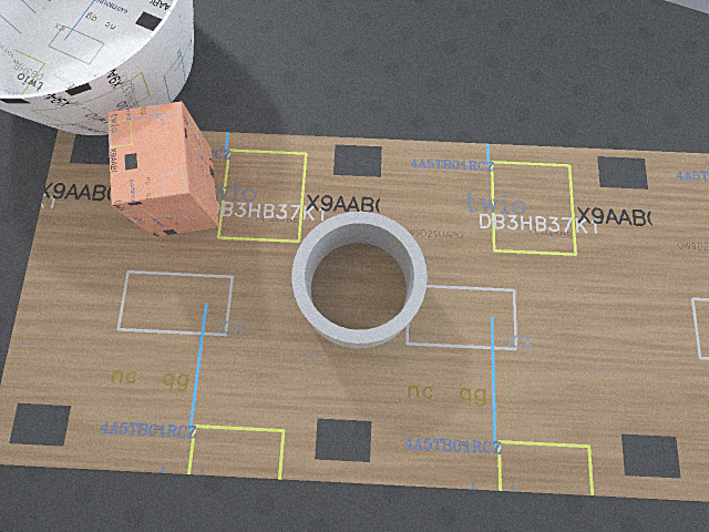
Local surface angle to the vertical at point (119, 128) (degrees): 90
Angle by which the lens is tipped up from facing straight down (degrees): 14
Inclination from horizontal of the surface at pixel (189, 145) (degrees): 89
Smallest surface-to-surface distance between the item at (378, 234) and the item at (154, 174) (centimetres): 7.8
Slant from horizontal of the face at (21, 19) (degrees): 70
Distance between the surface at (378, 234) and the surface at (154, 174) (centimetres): 16.1
